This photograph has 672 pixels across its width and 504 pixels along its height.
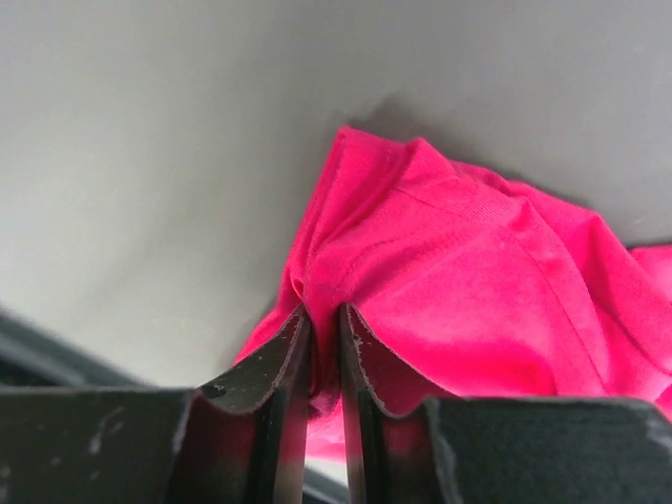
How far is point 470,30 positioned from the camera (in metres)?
0.105

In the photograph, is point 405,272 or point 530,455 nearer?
point 530,455

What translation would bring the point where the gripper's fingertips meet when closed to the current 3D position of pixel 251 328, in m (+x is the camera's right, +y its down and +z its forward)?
(-0.029, 0.008, 0.009)

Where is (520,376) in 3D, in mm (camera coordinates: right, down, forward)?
(72, 47, 160)

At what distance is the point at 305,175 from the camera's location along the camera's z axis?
124mm

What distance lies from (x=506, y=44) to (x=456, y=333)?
0.096m

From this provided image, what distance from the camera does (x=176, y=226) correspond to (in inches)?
5.16

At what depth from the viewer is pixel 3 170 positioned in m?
0.117

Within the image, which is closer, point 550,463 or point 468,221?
point 550,463

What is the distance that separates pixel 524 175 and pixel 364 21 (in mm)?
67

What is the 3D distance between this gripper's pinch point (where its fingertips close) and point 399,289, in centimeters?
2.9

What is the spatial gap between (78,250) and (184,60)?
73 mm

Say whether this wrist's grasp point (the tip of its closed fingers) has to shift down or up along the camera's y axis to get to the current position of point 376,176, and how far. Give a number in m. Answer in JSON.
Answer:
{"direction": "up", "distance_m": 0.043}

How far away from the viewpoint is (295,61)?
0.106m

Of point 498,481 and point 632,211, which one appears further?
point 632,211

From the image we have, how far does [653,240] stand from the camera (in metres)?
0.146

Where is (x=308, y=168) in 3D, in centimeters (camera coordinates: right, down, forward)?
(-0.8, -2.6, 12.3)

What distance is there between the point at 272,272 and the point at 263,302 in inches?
0.58

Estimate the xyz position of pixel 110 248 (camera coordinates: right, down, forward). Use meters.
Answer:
(-0.074, -0.002, 0.134)

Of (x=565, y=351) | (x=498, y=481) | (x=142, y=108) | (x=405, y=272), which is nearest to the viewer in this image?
(x=498, y=481)

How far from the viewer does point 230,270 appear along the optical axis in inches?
5.61

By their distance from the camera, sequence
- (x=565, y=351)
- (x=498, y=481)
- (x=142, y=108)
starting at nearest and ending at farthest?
(x=498, y=481)
(x=142, y=108)
(x=565, y=351)

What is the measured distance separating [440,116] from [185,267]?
9.5 cm

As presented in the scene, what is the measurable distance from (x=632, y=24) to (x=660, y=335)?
0.327 feet

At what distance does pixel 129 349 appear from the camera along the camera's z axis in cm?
16.0

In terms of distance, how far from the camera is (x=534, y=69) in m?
0.111

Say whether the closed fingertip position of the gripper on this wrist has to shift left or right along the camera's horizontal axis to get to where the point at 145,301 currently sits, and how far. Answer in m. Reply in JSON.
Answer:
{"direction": "left", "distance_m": 0.065}
